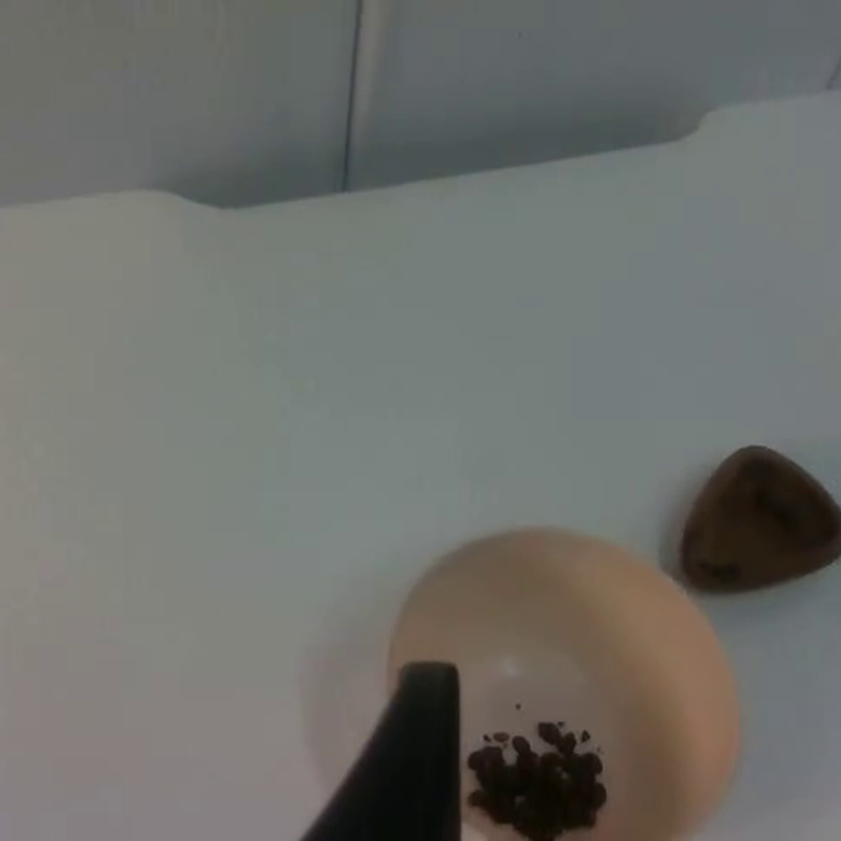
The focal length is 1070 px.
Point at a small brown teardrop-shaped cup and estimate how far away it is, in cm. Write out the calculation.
Location: (764, 526)
Endpoints: (706, 484), (799, 577)
Apparent span = √((799 - 706)² + (577 - 484)²) = 132 px
Physical span ≈ 6.5 cm
Depth = focal length × physical span / apparent span = 1070 × 6.5 / 132 = 52.7 cm
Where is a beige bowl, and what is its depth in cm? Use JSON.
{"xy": [561, 629], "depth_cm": 50.6}
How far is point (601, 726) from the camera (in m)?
0.494
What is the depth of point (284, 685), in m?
0.486
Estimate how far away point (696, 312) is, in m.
0.679
